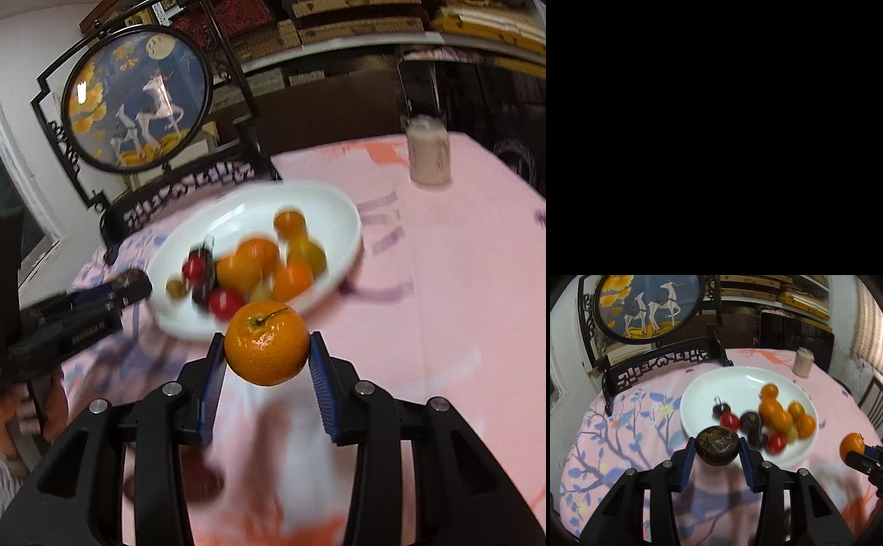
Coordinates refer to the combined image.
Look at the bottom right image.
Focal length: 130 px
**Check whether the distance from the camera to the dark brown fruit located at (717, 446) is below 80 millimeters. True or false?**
False

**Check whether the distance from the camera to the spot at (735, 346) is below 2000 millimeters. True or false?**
True

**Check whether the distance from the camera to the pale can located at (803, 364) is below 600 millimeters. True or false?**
True

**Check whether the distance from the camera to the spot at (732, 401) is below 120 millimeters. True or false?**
False

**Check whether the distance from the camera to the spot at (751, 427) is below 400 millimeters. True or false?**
True

